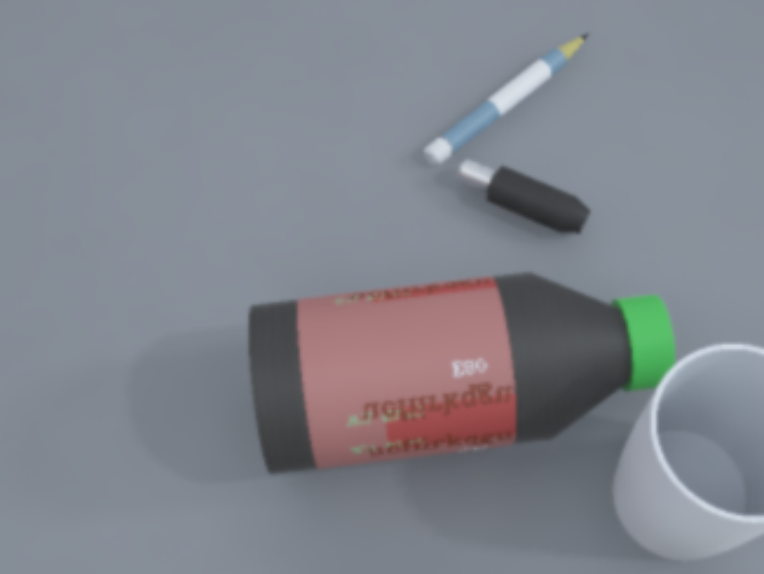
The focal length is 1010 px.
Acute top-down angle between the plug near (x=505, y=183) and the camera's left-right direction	28 degrees
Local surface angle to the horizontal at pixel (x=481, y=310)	15 degrees
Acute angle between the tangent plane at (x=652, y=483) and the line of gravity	1 degree
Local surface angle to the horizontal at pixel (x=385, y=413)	46 degrees
